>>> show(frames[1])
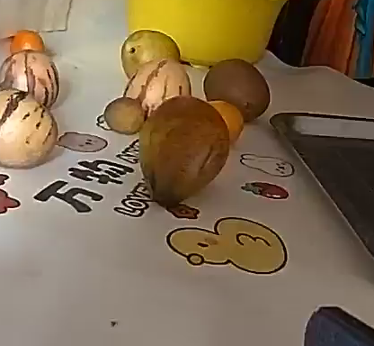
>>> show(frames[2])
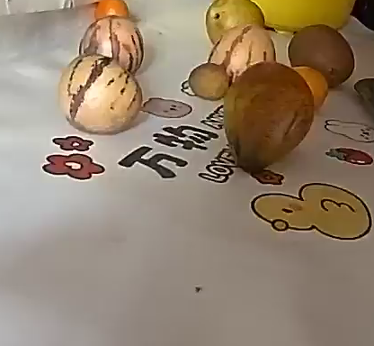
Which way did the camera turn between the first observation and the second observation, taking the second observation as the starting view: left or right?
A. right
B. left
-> A. right
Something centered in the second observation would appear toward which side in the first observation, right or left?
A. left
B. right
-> A. left
